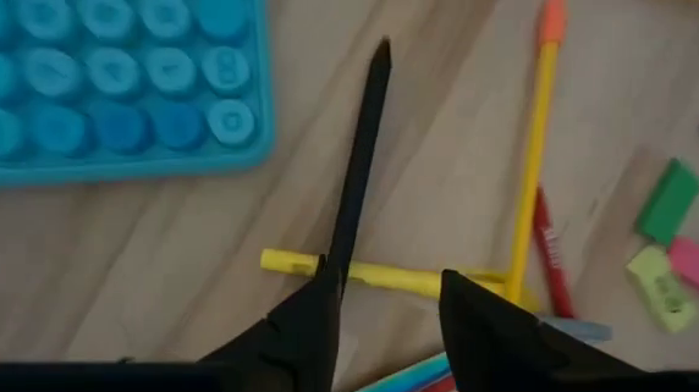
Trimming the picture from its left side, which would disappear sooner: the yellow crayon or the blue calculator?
the blue calculator

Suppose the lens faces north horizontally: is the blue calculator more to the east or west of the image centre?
west

